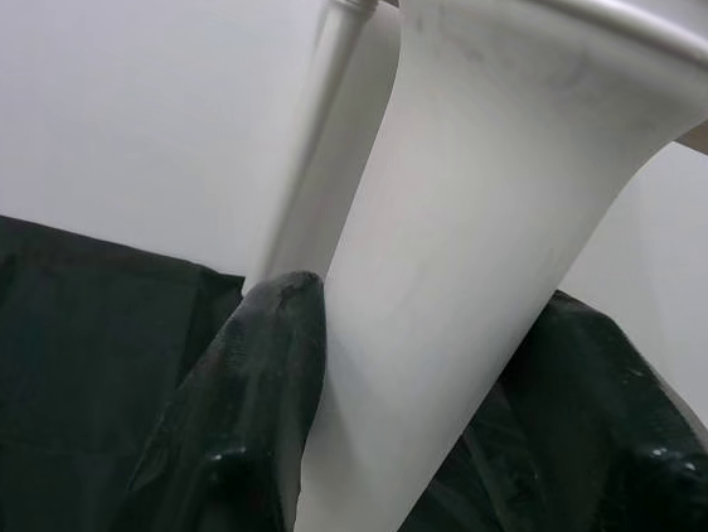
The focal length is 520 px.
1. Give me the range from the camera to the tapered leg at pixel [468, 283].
2.7 inches
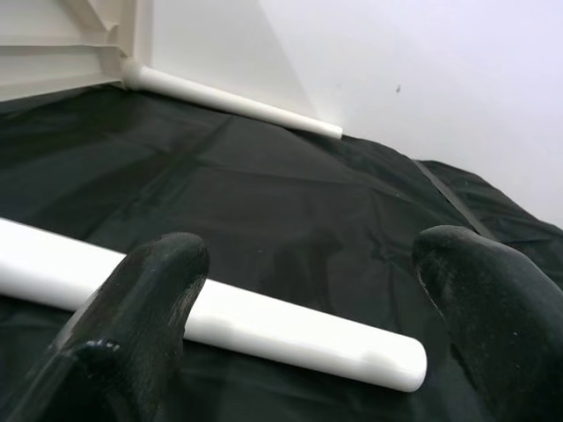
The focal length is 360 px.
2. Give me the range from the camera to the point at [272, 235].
10.6 inches
